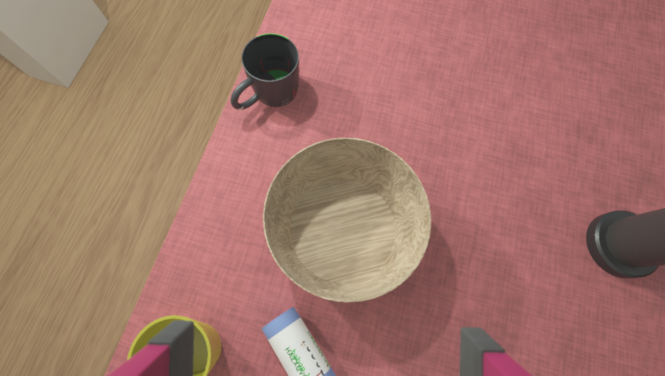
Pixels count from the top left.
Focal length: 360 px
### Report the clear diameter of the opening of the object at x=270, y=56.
7.3 centimeters

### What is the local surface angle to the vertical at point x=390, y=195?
22 degrees

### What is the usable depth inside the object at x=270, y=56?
7.2 centimeters

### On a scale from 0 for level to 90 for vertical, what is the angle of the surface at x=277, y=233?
73 degrees

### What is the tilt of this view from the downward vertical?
18 degrees

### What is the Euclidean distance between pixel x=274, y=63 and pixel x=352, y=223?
26.9 centimeters

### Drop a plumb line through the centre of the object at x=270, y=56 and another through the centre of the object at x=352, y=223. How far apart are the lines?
23.9 centimeters

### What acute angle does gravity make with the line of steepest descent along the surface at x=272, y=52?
4 degrees

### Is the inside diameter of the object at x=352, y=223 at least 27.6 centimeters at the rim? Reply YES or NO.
NO

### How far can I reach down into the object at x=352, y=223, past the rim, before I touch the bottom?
8.5 centimeters

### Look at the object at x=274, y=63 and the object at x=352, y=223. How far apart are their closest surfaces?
10.8 centimeters

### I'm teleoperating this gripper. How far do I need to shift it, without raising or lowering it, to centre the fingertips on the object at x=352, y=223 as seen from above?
11.7 centimeters

